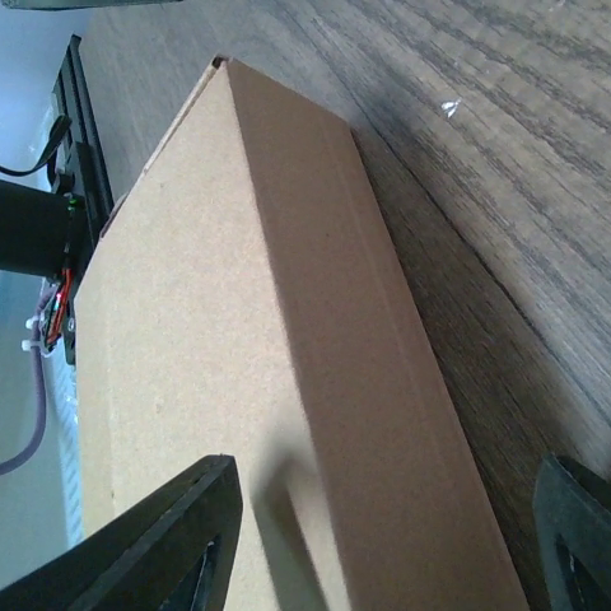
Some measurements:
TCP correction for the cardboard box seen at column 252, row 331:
3.0 cm to the left; 2.0 cm up
